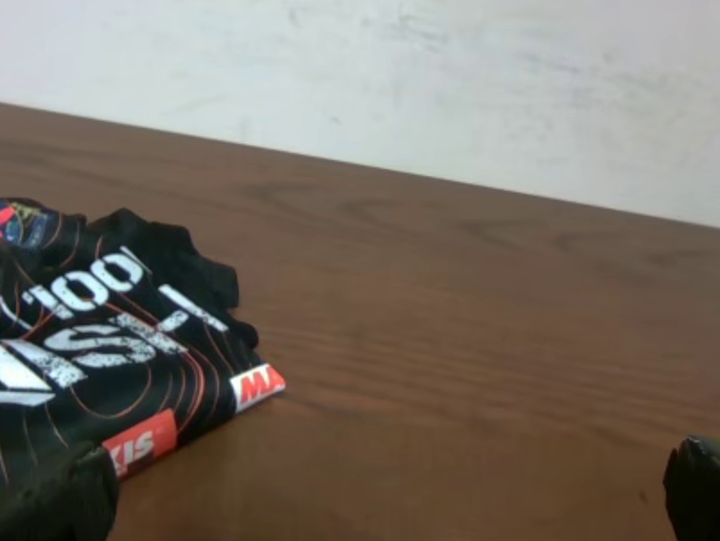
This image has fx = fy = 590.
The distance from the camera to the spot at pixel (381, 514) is 27.8 cm.
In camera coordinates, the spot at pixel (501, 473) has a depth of 31.1 cm.
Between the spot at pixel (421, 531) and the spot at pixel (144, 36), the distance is 49.2 cm.
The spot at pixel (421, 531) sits 27.5 cm from the camera.
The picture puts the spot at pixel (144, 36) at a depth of 54.7 cm.
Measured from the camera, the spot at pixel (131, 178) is 49.8 cm away.
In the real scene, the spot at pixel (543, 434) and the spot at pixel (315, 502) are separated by 14.4 cm, point to point.
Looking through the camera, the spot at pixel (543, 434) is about 34.0 cm away.
